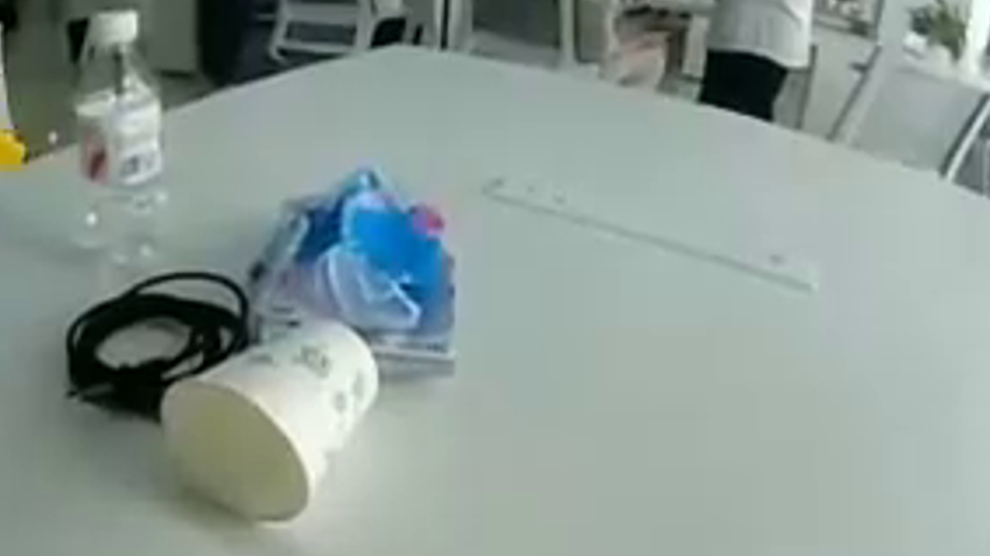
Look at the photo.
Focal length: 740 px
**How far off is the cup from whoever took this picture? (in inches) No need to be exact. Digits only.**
11

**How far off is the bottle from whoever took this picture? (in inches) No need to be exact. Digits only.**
17

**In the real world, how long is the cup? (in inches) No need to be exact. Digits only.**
4

